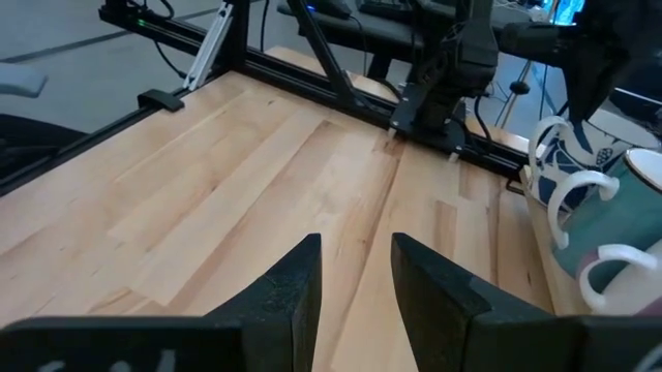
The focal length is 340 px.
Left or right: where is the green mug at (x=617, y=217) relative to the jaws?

right

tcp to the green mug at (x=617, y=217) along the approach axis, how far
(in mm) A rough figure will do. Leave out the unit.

174

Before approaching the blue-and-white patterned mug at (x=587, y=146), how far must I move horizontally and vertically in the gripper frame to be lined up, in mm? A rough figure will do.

right 271, down 30

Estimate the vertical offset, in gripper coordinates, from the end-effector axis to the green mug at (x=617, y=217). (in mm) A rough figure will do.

down 75

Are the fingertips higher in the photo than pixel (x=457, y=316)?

yes

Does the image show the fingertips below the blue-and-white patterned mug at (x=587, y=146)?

yes

